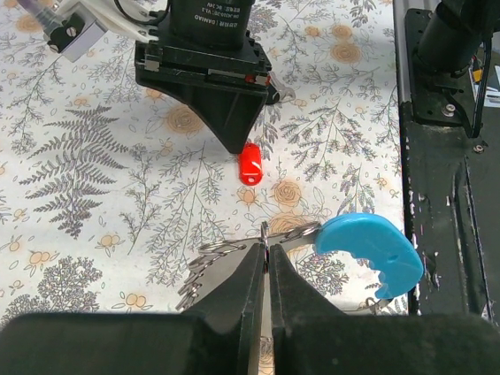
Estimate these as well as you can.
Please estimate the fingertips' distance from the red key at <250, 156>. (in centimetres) approximately 20.1 cm
